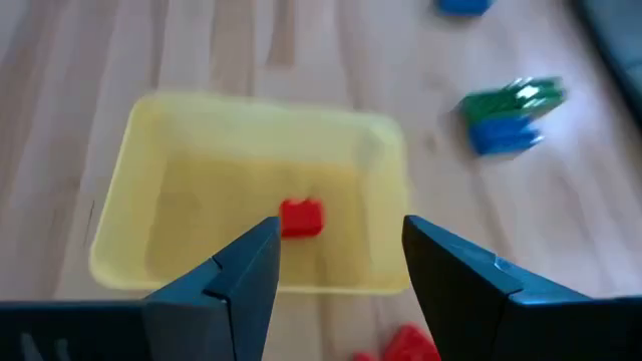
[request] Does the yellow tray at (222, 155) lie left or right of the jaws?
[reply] left
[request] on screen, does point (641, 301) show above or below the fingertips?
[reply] below
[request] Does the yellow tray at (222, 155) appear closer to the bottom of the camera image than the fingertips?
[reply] no
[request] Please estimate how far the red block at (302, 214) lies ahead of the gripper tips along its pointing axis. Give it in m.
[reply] 0.120 metres
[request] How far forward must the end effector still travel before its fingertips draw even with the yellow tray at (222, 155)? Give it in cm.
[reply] 17.2 centimetres
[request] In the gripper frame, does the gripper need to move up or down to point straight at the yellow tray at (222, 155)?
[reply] down
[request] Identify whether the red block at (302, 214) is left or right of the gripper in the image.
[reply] left
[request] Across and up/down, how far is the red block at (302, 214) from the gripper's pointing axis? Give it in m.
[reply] left 0.023 metres; down 0.053 metres
